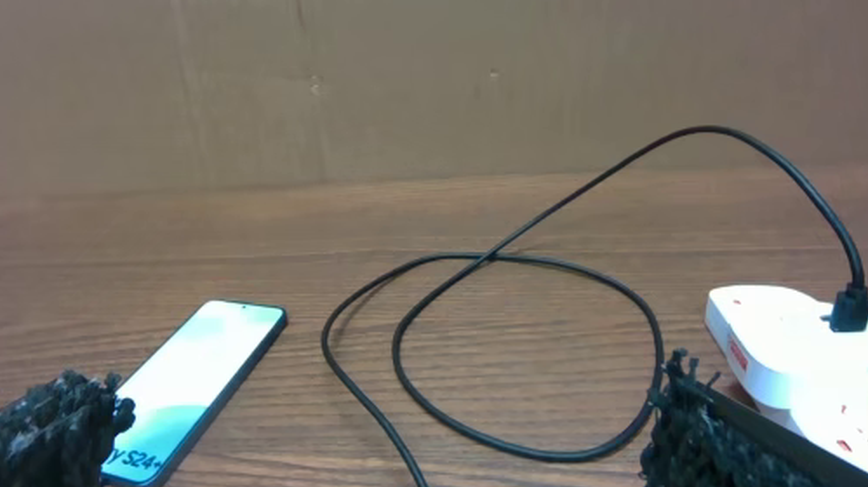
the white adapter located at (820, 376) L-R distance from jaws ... right: 8.0 inches
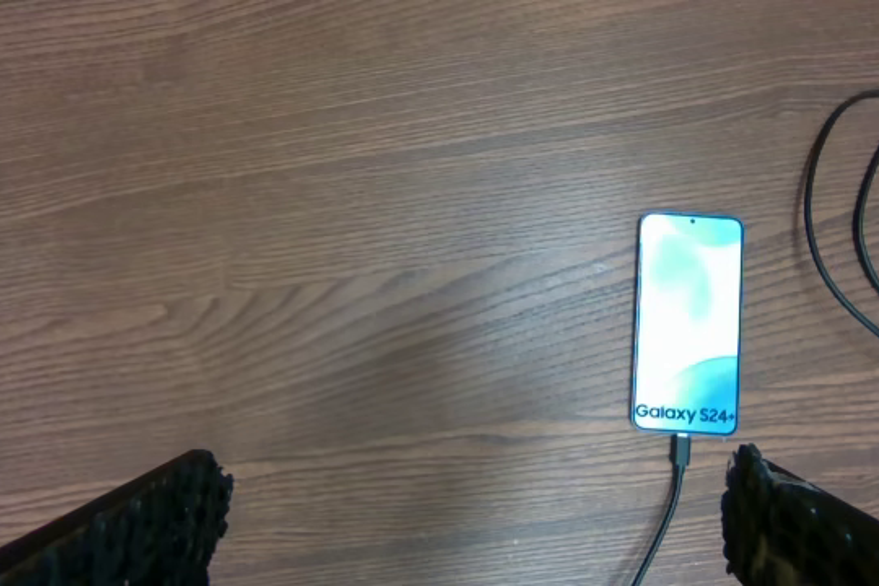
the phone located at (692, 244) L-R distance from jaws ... right: 6.1 inches
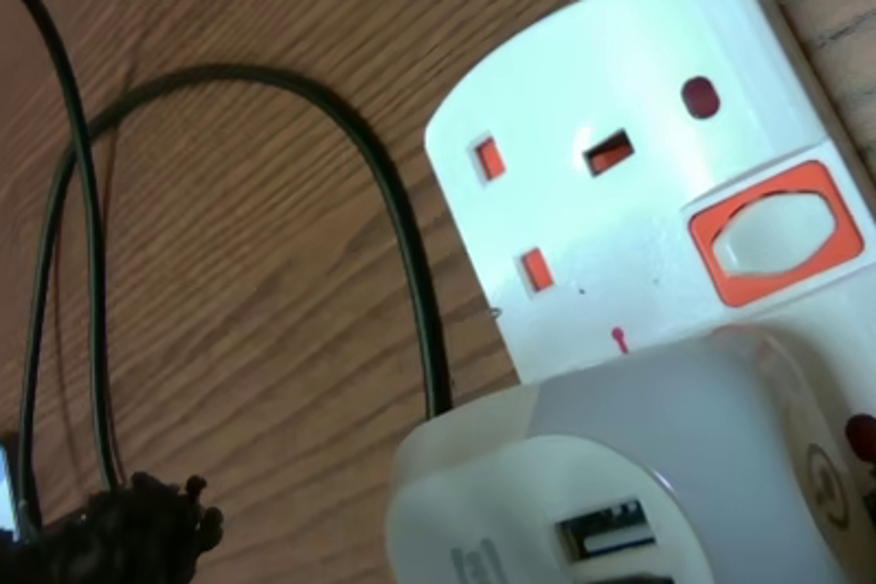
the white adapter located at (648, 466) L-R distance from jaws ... right: 0.5 inches
